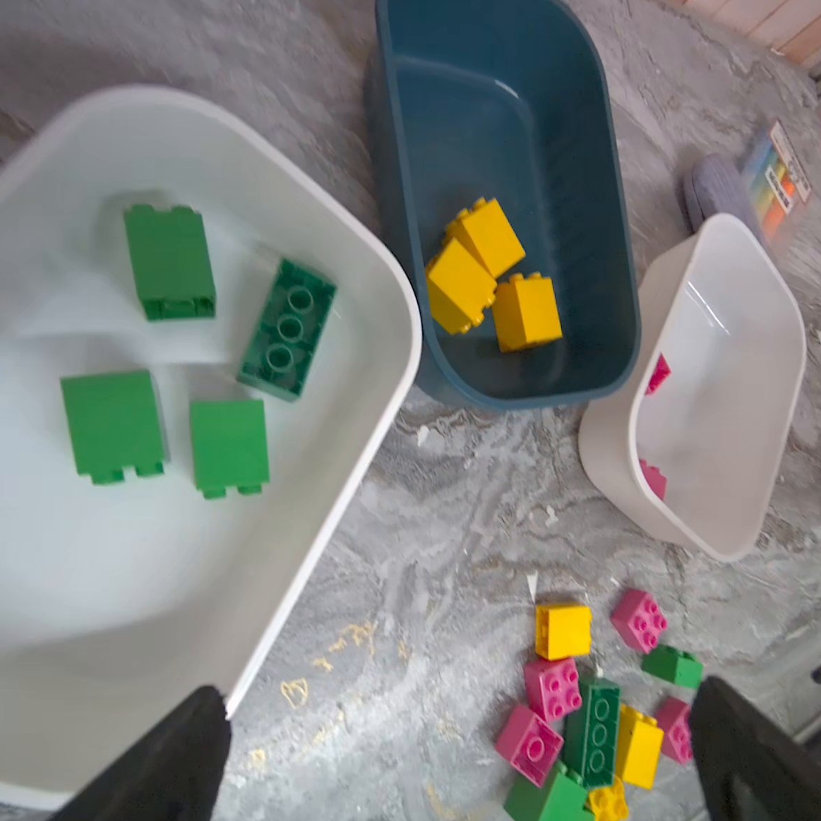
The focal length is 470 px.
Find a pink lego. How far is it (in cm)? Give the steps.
Position in the image: (529, 742)
Endpoints: (506, 725), (553, 765)
Span in the image = √((553 - 506)² + (765 - 725)²) = 62 px
True span ≈ 4.2 cm
Distance = focal length × true span / span in the image = 470 × 4.2 / 62 = 31.8 cm
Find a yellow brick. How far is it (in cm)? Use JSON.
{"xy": [524, 298], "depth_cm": 31.3}
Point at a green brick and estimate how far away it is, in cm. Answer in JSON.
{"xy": [591, 725], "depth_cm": 34.0}
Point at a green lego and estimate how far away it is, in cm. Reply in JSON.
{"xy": [111, 401], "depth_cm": 20.1}
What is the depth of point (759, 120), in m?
0.541
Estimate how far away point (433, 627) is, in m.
0.304
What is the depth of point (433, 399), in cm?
31.4
